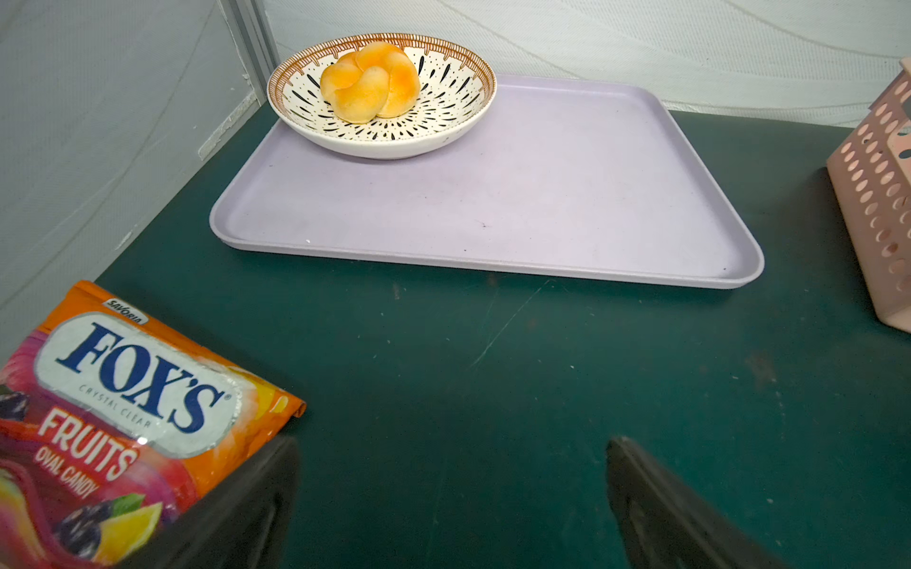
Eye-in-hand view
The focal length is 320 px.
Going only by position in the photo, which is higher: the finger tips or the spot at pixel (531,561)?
The finger tips are higher in the photo.
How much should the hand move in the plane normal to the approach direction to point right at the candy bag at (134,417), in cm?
It's 13.5 centimeters to the left and 2.4 centimeters down in the gripper's frame.
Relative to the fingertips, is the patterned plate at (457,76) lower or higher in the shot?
In the shot, the patterned plate at (457,76) appears higher than the fingertips.
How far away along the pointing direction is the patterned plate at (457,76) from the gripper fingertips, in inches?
Estimated 12.7 inches.
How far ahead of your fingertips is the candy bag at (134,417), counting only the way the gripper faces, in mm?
Still 33 millimeters.
